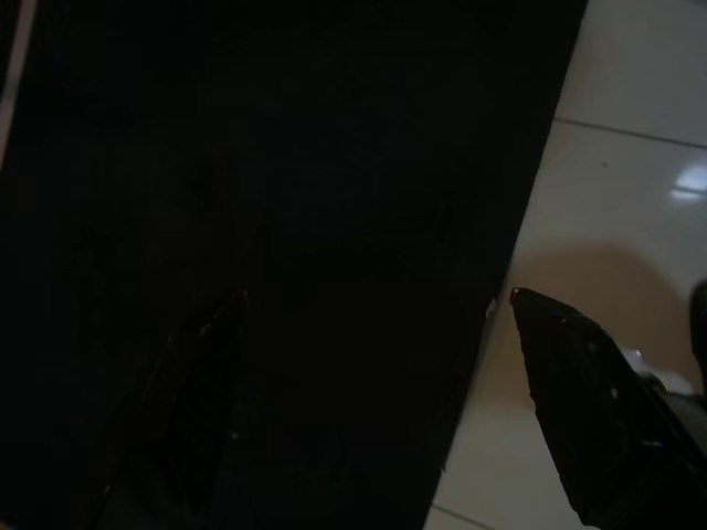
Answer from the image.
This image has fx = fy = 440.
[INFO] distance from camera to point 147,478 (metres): 0.065
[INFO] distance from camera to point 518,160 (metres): 0.508
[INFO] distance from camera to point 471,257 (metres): 0.516
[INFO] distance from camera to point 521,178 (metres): 0.507
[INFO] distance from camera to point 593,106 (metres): 0.532
